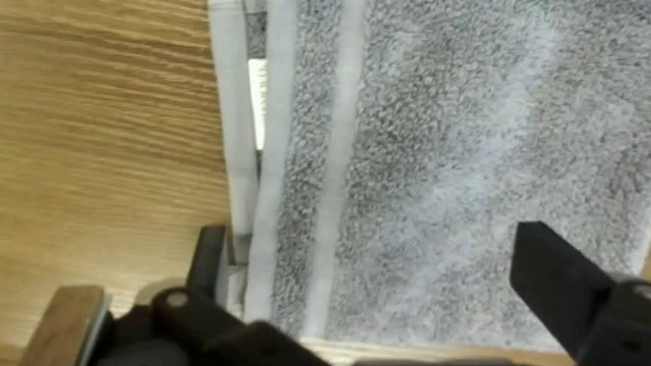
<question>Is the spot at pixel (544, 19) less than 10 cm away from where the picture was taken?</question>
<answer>no</answer>
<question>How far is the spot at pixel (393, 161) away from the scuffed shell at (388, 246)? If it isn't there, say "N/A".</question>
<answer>N/A</answer>
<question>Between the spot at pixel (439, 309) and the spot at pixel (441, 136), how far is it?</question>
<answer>approx. 9.4 cm</answer>
